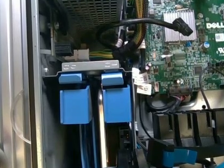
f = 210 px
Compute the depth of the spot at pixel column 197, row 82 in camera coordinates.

0.302 m.

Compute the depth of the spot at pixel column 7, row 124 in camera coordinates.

0.327 m.

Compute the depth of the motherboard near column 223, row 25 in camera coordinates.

0.304 m.

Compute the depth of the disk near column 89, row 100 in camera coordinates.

0.169 m.

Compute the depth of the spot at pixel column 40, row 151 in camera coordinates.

0.150 m.

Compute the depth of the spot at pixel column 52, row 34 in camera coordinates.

0.179 m.

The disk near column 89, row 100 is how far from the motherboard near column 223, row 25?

0.247 m.

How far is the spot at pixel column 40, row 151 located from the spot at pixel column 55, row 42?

0.088 m.

